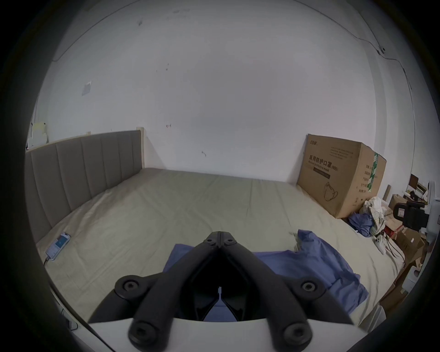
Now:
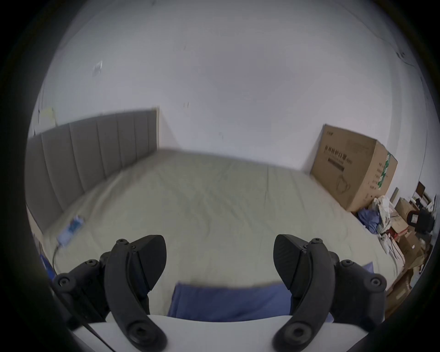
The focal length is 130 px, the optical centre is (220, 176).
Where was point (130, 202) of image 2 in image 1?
[112, 221]
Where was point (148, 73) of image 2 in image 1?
[133, 92]
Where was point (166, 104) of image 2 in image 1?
[150, 124]
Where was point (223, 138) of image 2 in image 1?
[206, 156]
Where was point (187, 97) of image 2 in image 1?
[170, 116]
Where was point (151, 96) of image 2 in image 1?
[136, 116]
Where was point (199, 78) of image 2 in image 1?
[181, 97]
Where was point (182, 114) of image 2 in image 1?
[165, 133]
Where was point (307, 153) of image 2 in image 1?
[292, 164]
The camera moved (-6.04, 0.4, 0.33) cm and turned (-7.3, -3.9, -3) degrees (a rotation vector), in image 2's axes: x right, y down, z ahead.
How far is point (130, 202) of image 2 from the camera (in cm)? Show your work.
Match in image 1: (112, 221)
Lens distortion: too large to triangulate
Depth ≈ 45.0 cm
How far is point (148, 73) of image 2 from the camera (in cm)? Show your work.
Match in image 1: (133, 92)
Lens distortion: too large to triangulate
Depth ≈ 84.1 cm
